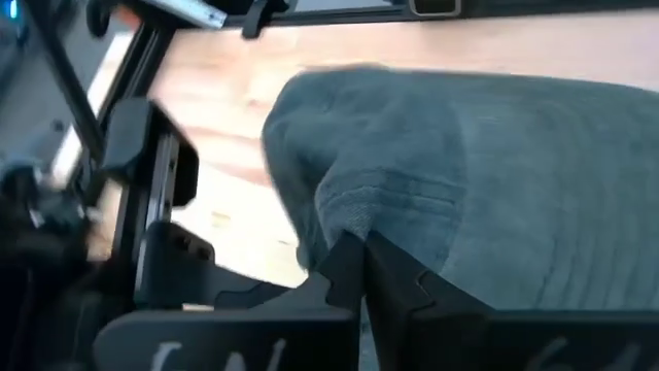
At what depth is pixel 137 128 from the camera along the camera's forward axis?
13.7cm

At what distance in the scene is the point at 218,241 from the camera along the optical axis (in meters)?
0.38

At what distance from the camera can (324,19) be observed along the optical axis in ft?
1.36

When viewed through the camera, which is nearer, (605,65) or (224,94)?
(605,65)

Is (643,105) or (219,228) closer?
(643,105)

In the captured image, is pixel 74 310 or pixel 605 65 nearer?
pixel 74 310

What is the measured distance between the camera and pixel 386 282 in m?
0.07

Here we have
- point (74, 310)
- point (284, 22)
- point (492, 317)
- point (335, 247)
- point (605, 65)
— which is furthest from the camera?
point (284, 22)

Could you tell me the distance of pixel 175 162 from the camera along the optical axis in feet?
0.53

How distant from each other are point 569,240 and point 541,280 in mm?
32

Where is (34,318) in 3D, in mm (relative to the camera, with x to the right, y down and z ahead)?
(-105, 46, 116)

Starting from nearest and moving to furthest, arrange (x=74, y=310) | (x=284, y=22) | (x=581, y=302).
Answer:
1. (x=74, y=310)
2. (x=581, y=302)
3. (x=284, y=22)

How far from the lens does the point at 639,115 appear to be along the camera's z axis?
0.22 m

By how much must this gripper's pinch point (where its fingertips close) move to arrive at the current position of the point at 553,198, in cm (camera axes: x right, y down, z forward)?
(12.3, -1.3, 8.9)

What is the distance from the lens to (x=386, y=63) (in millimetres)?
351

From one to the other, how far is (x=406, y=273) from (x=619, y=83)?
27.0 centimetres

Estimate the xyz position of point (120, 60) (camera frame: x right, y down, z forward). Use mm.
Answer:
(-415, -253, 649)

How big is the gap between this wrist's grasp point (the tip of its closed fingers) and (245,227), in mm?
283

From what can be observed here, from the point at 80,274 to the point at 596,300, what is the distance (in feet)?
0.83

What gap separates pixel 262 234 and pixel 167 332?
329 mm

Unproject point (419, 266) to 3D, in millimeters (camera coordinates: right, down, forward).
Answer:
(20, 18, 77)

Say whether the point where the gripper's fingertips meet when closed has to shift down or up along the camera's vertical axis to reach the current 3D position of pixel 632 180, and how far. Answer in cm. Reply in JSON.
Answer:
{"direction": "up", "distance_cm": 2.4}

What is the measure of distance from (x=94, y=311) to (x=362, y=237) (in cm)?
10.3

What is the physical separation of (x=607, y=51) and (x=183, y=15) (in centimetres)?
56.2

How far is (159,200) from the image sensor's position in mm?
147

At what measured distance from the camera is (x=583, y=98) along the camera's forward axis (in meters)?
0.23

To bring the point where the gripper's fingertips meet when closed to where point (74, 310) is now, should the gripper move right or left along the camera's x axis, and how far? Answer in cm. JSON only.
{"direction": "left", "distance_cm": 10.3}
